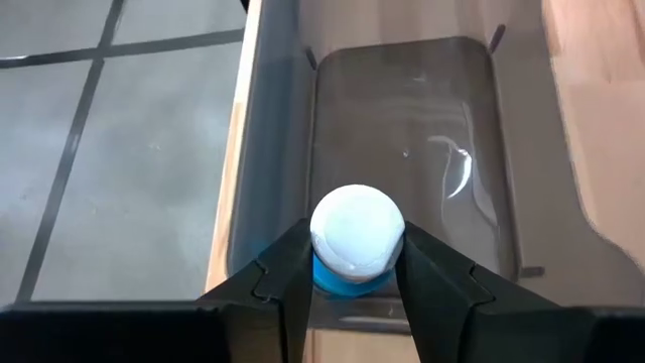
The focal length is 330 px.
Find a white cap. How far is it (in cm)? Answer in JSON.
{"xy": [357, 227], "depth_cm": 9.2}
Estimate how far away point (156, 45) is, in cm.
152.8
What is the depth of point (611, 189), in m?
0.178
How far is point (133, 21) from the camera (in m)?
1.628
